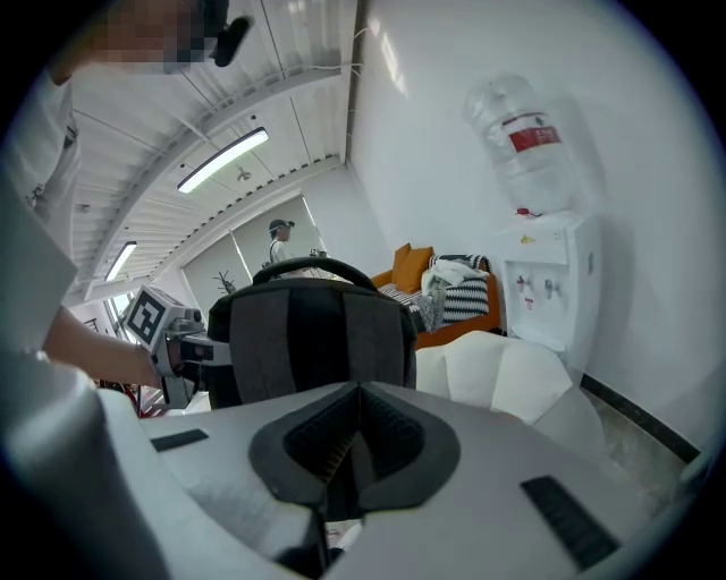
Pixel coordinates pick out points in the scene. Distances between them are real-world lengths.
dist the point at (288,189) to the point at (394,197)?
About 7.0 feet.
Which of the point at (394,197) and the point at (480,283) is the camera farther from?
The point at (394,197).
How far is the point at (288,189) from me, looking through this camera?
About 9.1 feet.
